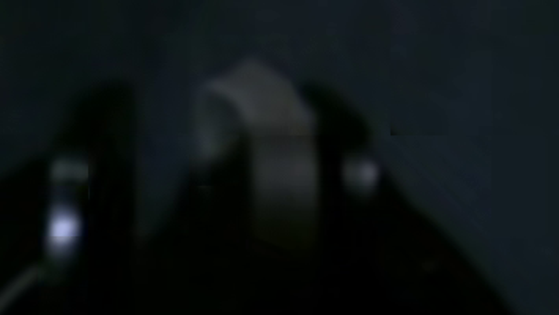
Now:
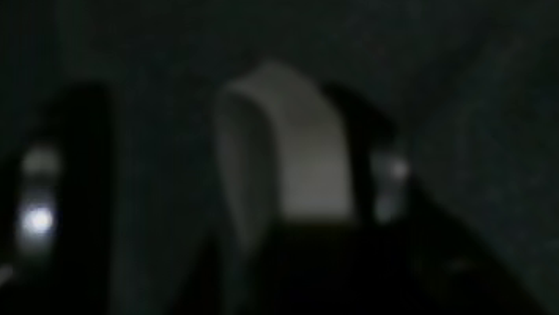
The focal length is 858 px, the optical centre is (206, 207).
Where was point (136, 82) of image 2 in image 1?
out of view
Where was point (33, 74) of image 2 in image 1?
out of view
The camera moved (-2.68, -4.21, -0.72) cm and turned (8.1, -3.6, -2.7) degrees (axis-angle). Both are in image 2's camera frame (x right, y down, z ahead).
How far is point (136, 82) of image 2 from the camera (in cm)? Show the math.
Match in image 1: out of view, so can't triangulate
Depth by eye ≈ 31.7 cm
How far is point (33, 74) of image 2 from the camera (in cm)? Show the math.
Match in image 1: out of view, so can't triangulate
Depth by eye ≈ 33.7 cm
